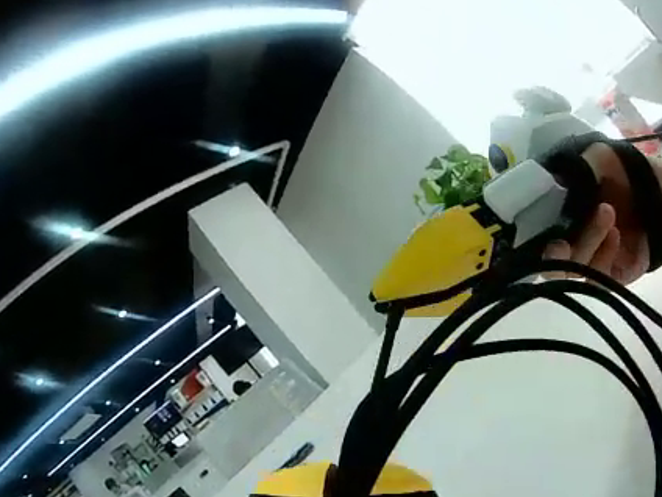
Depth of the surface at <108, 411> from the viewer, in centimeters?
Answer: about 416.4 centimeters
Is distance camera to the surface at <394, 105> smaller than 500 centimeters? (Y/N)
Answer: Y
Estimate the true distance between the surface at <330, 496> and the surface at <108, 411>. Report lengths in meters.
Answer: about 6.165 meters
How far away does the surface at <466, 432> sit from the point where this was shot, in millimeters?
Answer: about 258 millimeters
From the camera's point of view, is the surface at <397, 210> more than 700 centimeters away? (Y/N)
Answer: N
